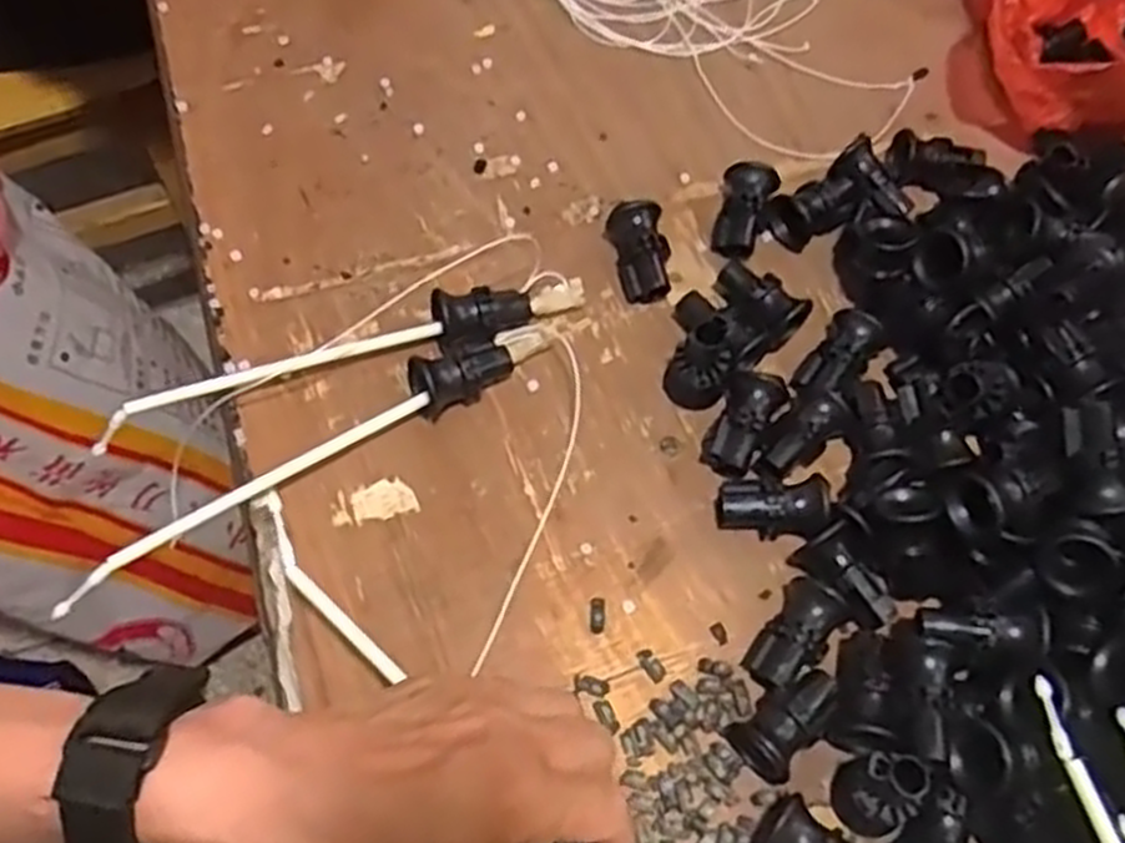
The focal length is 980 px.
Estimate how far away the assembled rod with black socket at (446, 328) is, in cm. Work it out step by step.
Edge pixels: (112, 418), (582, 279)
True span ≈ 23.4 cm
Span in the image = √((582 - 112)² + (418 - 279)²) = 490 px
Distance = focal length · true span / span in the image = 980 · 23.4 / 490 = 46.8 cm
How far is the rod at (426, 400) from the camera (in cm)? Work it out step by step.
Edge pixels: (59, 604), (549, 340)
True span ≈ 25.4 cm
Span in the image = √((549 - 59)² + (604 - 340)²) = 557 px
Distance = focal length · true span / span in the image = 980 · 25.4 / 557 = 44.7 cm
